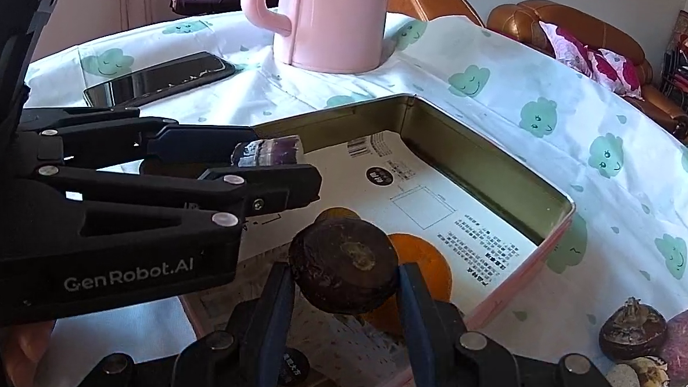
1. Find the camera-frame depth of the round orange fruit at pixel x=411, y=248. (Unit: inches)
6.0 inches
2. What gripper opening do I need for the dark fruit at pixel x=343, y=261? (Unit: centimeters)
3.6 centimeters
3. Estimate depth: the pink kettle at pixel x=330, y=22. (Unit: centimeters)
36.9 centimeters
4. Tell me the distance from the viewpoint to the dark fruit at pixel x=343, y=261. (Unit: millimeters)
114 millimeters
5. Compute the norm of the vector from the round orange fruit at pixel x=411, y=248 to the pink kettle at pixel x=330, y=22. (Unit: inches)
11.9 inches
